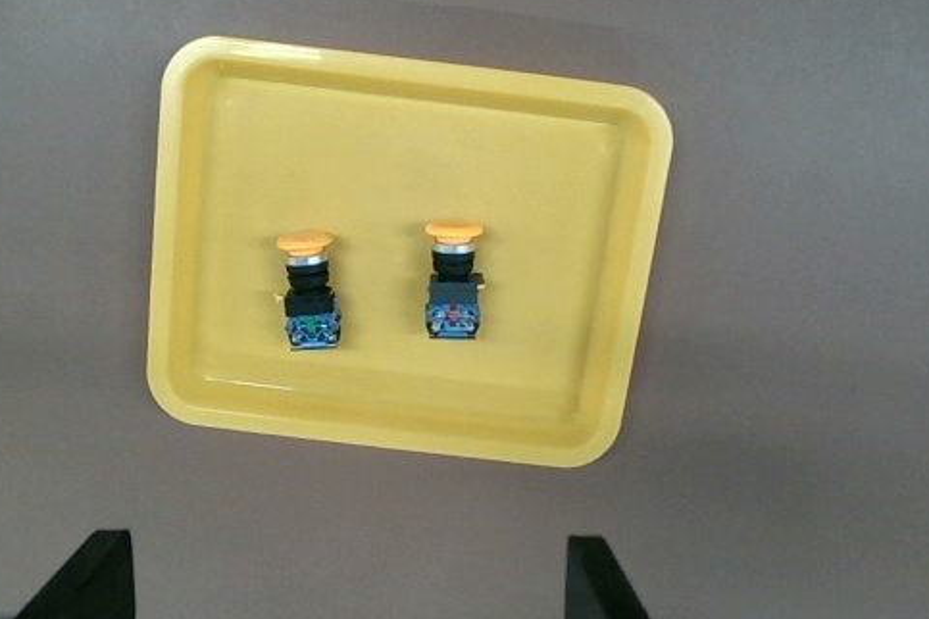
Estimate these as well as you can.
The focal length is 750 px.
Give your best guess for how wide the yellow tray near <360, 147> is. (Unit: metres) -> Around 0.332 metres, I'd say.
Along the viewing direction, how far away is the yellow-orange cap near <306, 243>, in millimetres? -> It's 511 millimetres away.
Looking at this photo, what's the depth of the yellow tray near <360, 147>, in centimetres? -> Somewhere near 51.2 centimetres.
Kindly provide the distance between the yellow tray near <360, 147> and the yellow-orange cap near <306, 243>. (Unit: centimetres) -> Close to 7.6 centimetres.
